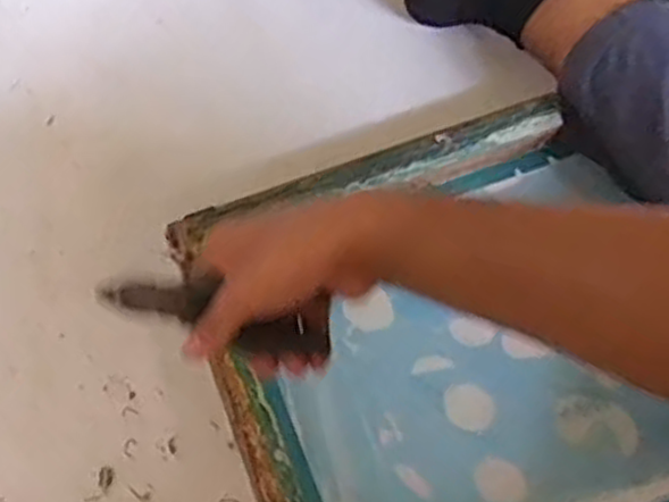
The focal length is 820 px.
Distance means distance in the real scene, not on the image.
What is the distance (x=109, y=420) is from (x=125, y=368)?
4.1 centimetres

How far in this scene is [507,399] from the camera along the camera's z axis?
25.40 inches

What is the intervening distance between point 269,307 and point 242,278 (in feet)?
0.078

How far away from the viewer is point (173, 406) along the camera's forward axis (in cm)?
60.8

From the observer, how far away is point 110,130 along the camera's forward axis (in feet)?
2.206

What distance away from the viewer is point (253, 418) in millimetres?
580

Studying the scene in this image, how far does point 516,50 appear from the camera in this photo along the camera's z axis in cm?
70.9

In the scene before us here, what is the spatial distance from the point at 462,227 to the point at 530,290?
0.044 meters

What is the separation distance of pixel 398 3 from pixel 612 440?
39.2cm

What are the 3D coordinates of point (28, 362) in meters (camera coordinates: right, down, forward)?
(-0.235, 0.087, 0.600)

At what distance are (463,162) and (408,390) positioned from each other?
0.610ft

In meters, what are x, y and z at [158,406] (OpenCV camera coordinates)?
(-0.134, 0.117, 0.606)

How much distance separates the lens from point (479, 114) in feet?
2.298

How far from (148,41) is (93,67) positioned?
0.179 ft

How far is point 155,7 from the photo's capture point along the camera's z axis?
0.718m

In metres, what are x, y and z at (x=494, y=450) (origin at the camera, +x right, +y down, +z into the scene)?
(0.110, 0.144, 0.633)

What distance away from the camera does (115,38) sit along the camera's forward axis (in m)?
0.702

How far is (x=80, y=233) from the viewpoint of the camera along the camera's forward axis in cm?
64.0
